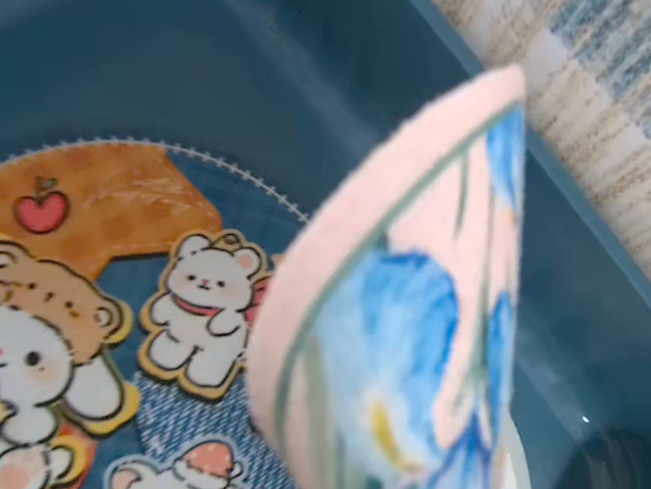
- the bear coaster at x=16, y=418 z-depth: 21.7 centimeters
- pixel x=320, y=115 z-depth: 27.0 centimeters
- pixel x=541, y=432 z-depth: 24.2 centimeters
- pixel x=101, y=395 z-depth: 22.0 centimeters
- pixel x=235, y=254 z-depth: 24.3 centimeters
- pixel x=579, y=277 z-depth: 21.0 centimeters
